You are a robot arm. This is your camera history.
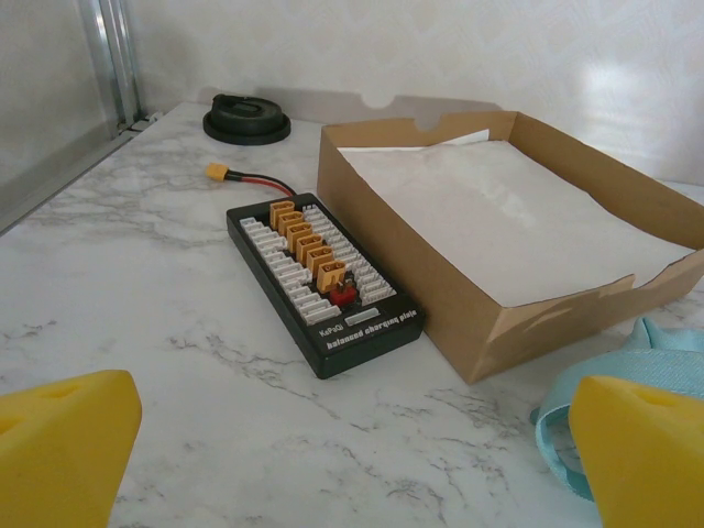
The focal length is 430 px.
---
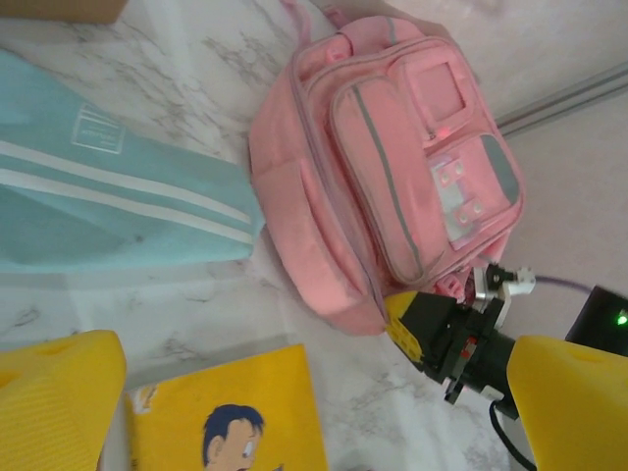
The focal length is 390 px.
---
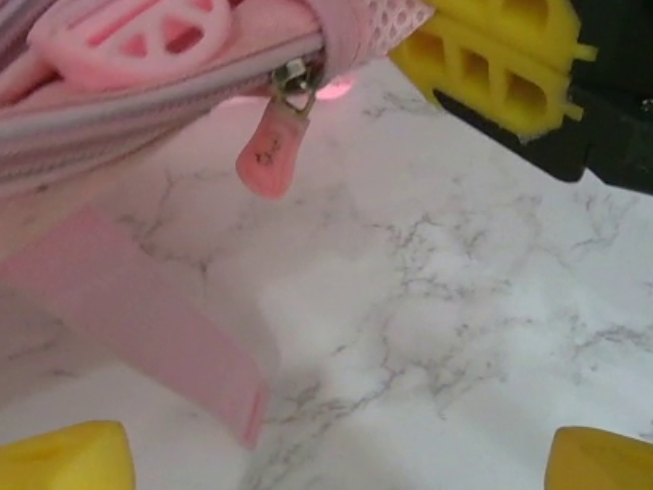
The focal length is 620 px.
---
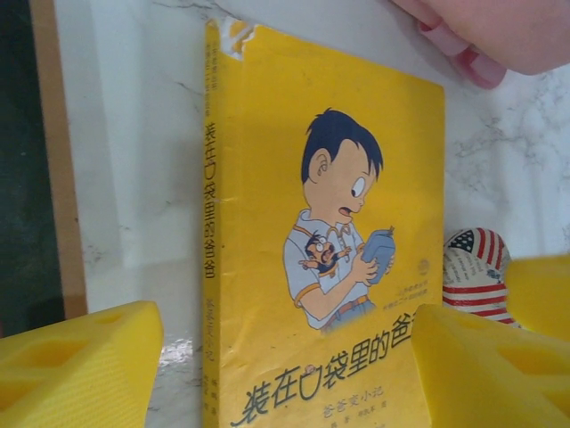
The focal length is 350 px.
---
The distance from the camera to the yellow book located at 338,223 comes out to 16.3cm.
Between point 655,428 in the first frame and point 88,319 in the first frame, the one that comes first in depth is point 655,428 in the first frame.
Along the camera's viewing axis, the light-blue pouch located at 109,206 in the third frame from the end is 19.6cm out.
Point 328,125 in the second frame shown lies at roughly 36.7cm from the camera.
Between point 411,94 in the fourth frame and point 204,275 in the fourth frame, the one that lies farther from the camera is point 411,94 in the fourth frame.
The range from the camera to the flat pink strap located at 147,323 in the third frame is 24.4cm.
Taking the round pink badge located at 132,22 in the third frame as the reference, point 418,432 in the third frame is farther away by 17.2cm.
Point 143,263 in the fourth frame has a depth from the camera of 12.7cm.
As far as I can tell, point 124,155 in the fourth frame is 12.1cm from the camera.
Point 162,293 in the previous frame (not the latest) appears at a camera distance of 25.6cm.
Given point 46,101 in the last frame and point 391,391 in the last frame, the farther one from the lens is point 391,391 in the last frame.
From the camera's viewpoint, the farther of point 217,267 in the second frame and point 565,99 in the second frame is point 565,99 in the second frame.
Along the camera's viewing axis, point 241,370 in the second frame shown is 28.0cm out.
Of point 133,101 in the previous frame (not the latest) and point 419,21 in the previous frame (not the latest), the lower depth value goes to point 133,101 in the previous frame (not the latest).
